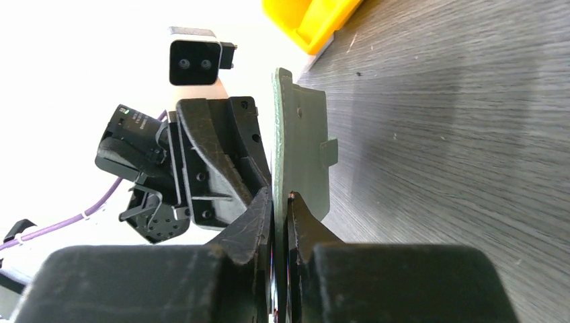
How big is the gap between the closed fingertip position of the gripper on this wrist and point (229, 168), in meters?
0.07

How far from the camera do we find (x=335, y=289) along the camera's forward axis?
0.102ft

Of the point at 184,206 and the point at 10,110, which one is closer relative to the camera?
the point at 184,206

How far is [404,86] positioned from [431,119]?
3.5cm

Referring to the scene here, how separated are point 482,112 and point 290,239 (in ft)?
0.35

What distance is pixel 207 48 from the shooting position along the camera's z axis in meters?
0.23

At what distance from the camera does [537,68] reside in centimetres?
10.6

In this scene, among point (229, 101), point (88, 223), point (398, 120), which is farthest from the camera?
point (88, 223)

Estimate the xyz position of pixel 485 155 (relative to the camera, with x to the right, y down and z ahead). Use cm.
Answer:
(8.8, -0.3, 12.7)

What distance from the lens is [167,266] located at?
0.107ft

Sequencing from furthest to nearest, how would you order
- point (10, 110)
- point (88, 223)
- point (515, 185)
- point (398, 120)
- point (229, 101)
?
point (10, 110) → point (88, 223) → point (229, 101) → point (398, 120) → point (515, 185)

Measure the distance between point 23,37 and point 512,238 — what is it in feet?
2.87

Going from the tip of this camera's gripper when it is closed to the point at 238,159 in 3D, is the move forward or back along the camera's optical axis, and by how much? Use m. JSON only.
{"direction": "forward", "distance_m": 0.066}

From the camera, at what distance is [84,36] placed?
0.64 meters

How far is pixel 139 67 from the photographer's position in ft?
2.22

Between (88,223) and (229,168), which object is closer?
(229,168)

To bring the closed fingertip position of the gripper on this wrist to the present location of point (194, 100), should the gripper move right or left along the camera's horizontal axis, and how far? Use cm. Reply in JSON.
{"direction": "left", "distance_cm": 6.8}

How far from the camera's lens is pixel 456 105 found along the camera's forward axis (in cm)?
14.4

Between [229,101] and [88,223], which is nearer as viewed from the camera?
[229,101]

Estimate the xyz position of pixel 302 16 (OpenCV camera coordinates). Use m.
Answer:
(0.015, -0.138, 0.273)

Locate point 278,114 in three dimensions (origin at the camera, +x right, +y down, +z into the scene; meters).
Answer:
(-0.003, -0.019, 0.117)

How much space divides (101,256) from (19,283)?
0.46 m

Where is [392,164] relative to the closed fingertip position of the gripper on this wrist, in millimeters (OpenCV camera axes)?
(75, -15, 49)

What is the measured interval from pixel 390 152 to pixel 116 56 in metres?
0.69

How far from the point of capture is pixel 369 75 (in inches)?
9.11

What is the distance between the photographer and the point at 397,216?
0.629ft

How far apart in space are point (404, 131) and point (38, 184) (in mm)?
847
